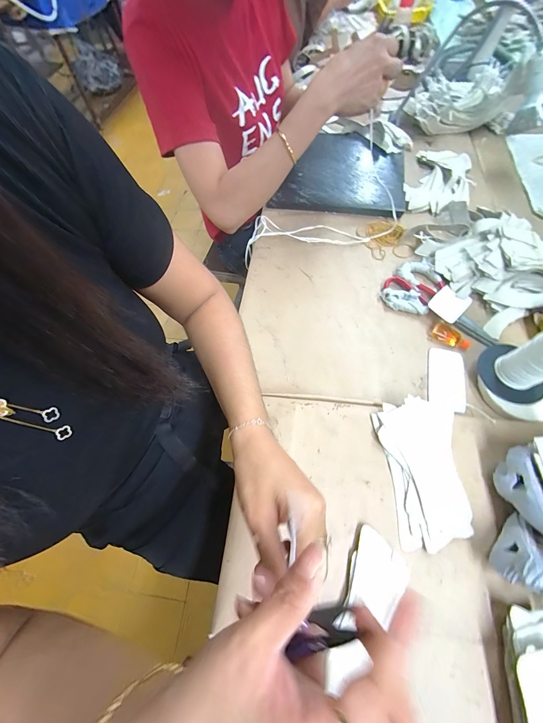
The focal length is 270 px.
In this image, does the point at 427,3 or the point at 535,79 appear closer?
the point at 535,79

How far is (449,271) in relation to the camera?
0.509 meters

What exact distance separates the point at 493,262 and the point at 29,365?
25.74 inches

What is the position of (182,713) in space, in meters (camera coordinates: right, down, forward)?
(-0.040, 0.157, 0.120)

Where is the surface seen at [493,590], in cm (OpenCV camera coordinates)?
(24.3, 25.1, 29.6)

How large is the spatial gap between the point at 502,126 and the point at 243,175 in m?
0.837

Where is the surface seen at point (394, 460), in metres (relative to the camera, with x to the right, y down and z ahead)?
(0.161, 0.130, 0.355)

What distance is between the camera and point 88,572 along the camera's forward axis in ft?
1.448

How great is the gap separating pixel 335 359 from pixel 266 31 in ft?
2.002

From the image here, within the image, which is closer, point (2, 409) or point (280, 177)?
point (2, 409)

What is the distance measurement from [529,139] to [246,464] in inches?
44.89

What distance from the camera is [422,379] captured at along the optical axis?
1.457 ft

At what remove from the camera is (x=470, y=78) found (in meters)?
0.791

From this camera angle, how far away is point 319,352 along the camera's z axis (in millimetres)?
473

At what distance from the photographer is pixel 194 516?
0.466 meters

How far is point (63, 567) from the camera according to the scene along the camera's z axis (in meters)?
0.436

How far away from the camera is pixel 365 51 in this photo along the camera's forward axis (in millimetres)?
365

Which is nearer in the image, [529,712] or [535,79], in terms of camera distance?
[529,712]

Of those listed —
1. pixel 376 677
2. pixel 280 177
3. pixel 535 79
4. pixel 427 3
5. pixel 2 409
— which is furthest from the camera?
pixel 427 3

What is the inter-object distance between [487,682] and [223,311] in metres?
0.465

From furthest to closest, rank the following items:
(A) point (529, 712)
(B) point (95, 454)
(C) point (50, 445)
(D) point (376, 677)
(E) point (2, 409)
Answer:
(A) point (529, 712) > (B) point (95, 454) > (C) point (50, 445) > (E) point (2, 409) > (D) point (376, 677)

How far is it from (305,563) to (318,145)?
87.6cm

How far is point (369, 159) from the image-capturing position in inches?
26.30
